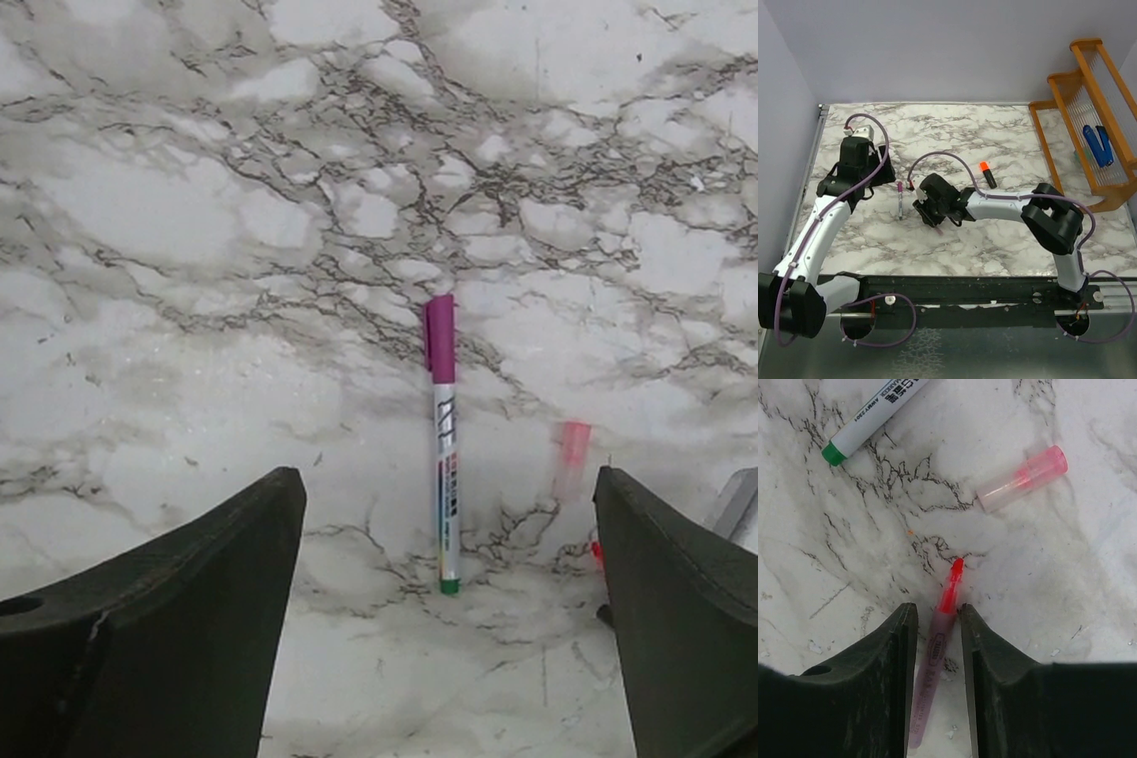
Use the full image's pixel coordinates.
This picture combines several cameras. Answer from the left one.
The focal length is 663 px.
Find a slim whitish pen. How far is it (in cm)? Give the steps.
Position in the image: (443, 475)
Edge pixels: (439, 297), (446, 593)
Apparent size = sqrt((446 - 439)^2 + (593 - 297)^2) = 296 px
Actual size: about 14.0 cm
Distance = focal length * actual size / apparent size = 663 * 14.0 / 296 = 31.4 cm
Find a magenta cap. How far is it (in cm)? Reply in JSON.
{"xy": [439, 332], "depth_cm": 31.0}
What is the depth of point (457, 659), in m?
0.324
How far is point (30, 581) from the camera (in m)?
0.281
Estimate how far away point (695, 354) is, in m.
0.351
